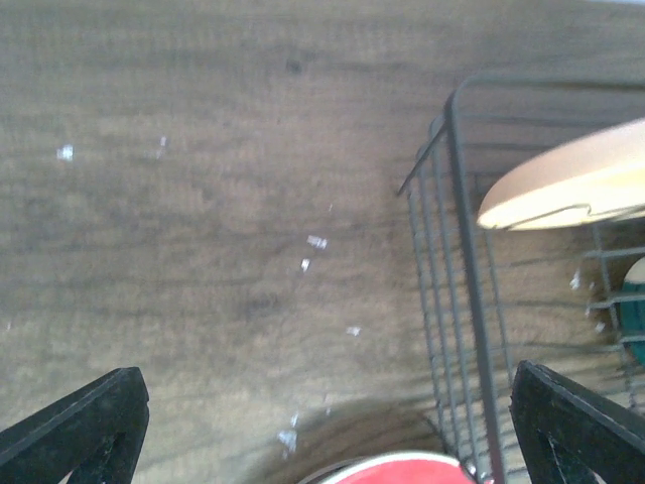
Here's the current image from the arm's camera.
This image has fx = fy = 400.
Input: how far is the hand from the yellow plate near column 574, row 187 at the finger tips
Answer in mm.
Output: 179 mm
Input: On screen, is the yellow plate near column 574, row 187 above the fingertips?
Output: yes
